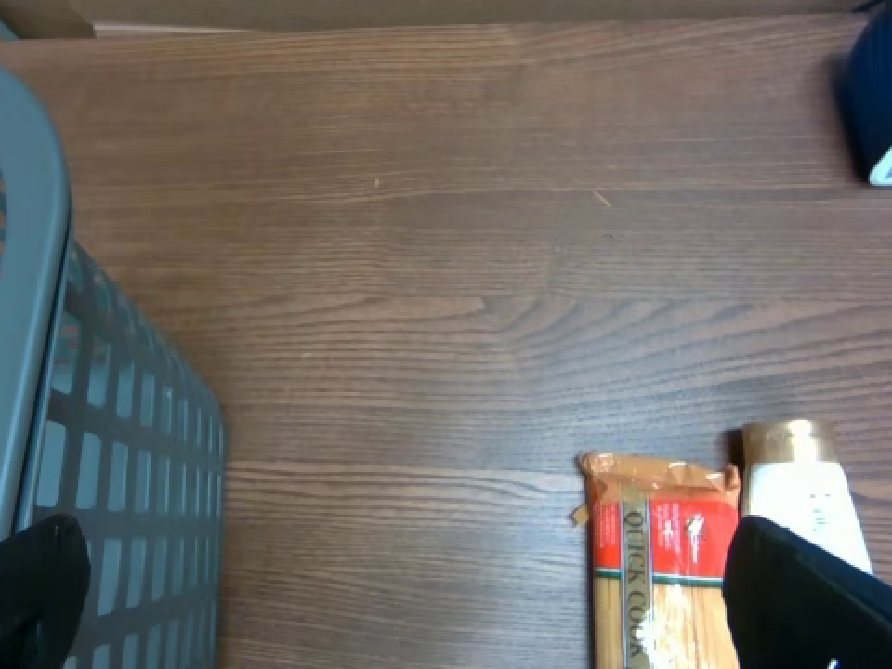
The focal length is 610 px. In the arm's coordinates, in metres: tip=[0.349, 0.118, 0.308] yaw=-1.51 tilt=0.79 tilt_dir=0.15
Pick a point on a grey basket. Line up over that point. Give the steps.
Grey basket: pixel (8, 407)
Spot straight below the gripper: (434, 547)
Gap right in the picture ≈ -0.099 m
Gap up in the picture ≈ 0.032 m
Picture right, in the arm's axes = (cos(yaw), sin(yaw)) = (cos(-1.51), sin(-1.51)) = (0.061, -0.998)
Picture up, in the arm's axes = (-sin(yaw), cos(yaw)) = (0.998, 0.061)
Move = gap right × picture right + gap up × picture up = -0.099 × (0.061, -0.998) + 0.032 × (0.998, 0.061) = (0.026, 0.101) m
New position = tip + move = (0.349, 0.118) + (0.026, 0.101) = (0.375, 0.219) m
Length of the move = √(0.026² + 0.101²) = 0.104 m
Lined up before moving (within 0.02 m)? 0.104 ≥ 0.02, so no
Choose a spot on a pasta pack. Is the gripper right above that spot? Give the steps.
Pasta pack: pixel (660, 500)
Spot straight below the gripper: (434, 547)
Gap right in the picture ≈ 0.136 m
Gap up in the picture ≈ 0.027 m
Picture right, in the arm's axes = (cos(yaw), sin(yaw)) = (cos(-1.51), sin(-1.51)) = (0.061, -0.998)
Picture up, in the arm's axes = (-sin(yaw), cos(yaw)) = (0.998, 0.061)
Move = gap right × picture right + gap up × picture up = 0.136 × (0.061, -0.998) + 0.027 × (0.998, 0.061) = (0.035, -0.134) m
New position = tip + move = (0.349, 0.118) + (0.035, -0.134) = (0.384, -0.016) m
Length of the move = √(0.035² + (-0.134)²) = 0.138 m
Lined up (within 0.02 m)? 0.138 ≥ 0.02, so no
